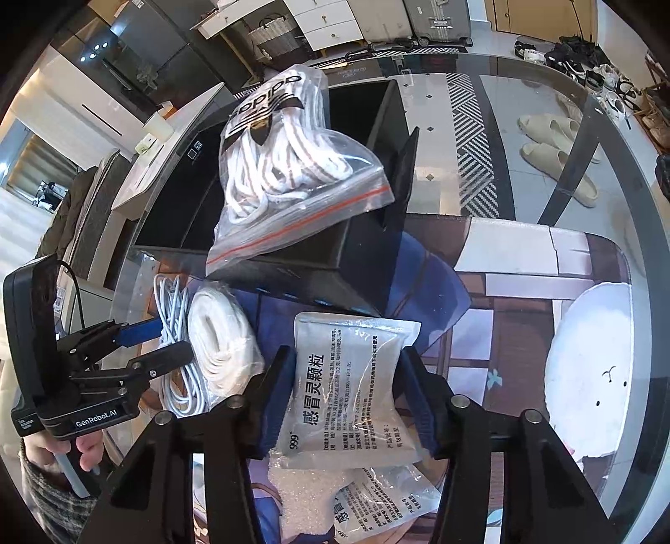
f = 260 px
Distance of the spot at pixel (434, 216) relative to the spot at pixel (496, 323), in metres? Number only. 0.076
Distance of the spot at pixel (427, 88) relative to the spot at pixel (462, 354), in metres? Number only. 1.121
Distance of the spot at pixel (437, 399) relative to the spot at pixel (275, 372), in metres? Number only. 0.063
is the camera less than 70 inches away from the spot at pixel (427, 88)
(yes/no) Yes.
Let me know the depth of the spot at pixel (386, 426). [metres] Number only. 0.104
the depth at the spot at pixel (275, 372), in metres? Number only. 0.097
